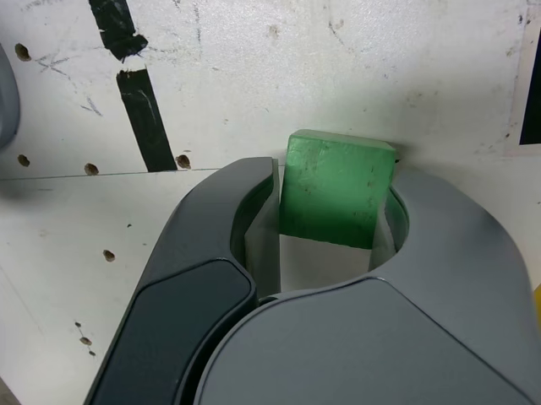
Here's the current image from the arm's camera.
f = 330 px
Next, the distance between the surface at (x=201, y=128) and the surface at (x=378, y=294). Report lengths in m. 0.134
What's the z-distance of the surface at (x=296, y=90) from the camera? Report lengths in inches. 5.9
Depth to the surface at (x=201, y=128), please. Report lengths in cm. 17.1
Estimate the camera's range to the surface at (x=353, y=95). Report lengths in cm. 14.6
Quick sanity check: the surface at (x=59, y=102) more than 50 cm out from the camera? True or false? false
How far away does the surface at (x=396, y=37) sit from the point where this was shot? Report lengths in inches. 5.2
